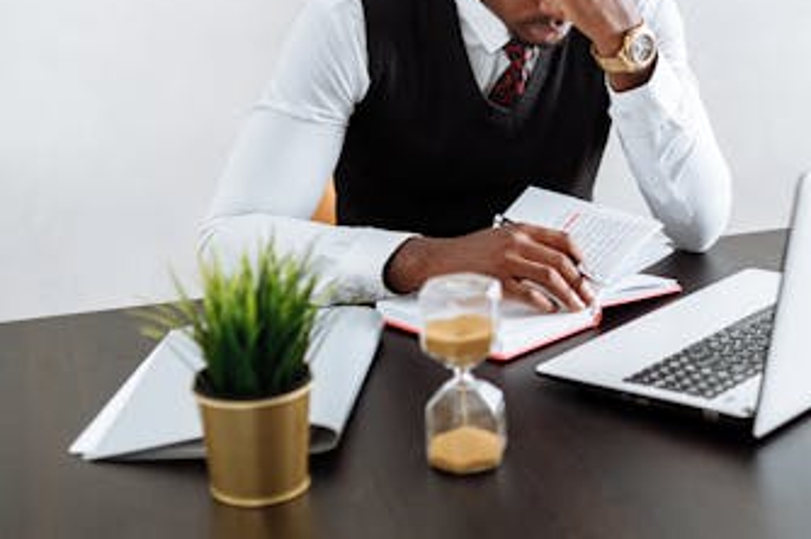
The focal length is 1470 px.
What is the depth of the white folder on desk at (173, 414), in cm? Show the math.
Edges: (68, 450), (378, 314)
True span: about 33.0 cm
Span in the image = sqrt((378 - 68)^2 + (450 - 314)^2) = 339 px
Depth = focal length * true span / span in the image = 1470 * 33.0 / 339 = 143.1 cm
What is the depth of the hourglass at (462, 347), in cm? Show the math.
Edges: (458, 274), (467, 474)
True span: about 17.8 cm
Span in the image = sqrt((467 - 458)^2 + (474 - 274)^2) = 200 px
Depth = focal length * true span / span in the image = 1470 * 17.8 / 200 = 130.8 cm
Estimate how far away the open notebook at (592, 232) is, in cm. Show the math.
Edges: (397, 327), (653, 219)
True span: about 32.8 cm
Span in the image = sqrt((653 - 397)^2 + (327 - 219)^2) = 278 px
Depth = focal length * true span / span in the image = 1470 * 32.8 / 278 = 173.4 cm
